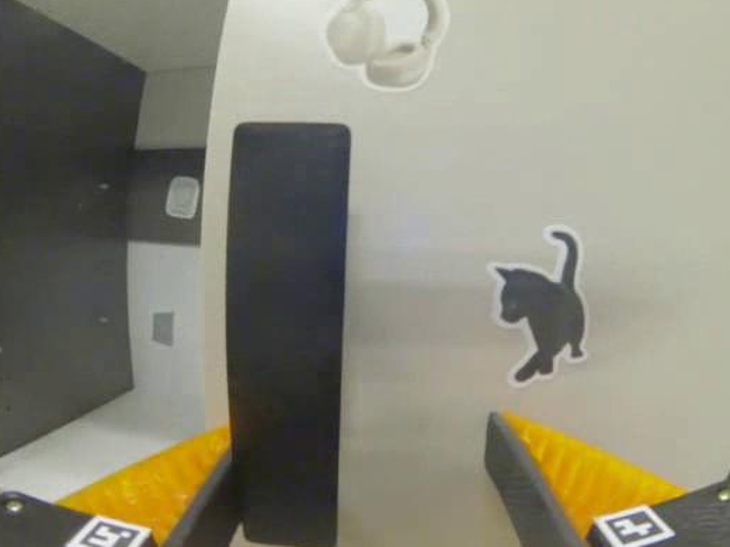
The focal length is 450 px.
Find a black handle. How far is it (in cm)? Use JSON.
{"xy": [289, 157], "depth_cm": 10.8}
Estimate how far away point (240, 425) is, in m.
0.108
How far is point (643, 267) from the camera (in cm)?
13.1
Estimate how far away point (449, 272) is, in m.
0.133
